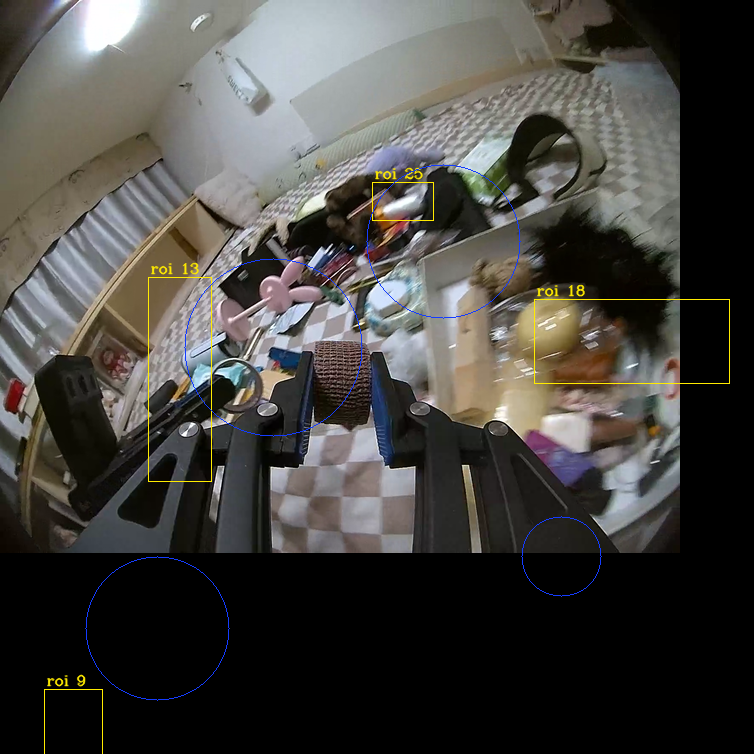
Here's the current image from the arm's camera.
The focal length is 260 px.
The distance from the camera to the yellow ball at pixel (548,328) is 5.8 inches.
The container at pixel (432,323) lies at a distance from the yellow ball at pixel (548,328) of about 4.5 inches.
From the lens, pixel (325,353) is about 4.6 inches away.
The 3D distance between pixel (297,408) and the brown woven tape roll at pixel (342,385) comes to 1.2 inches.
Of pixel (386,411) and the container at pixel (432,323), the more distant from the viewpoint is the container at pixel (432,323).
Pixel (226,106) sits 40.5 inches from the camera.
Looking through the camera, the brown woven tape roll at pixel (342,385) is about 4.2 inches away.
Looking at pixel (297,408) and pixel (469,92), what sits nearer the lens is pixel (297,408).
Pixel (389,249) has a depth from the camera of 15.2 inches.
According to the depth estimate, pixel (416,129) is 33.8 inches from the camera.
